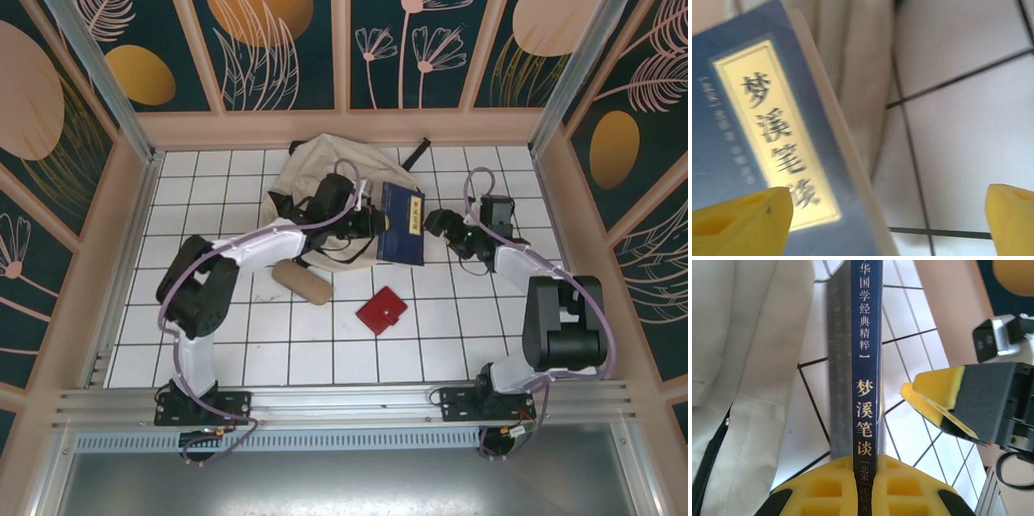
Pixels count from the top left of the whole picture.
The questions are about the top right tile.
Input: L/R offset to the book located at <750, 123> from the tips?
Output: Something like 6.6 cm left.
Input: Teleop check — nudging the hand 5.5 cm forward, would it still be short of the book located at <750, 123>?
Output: No
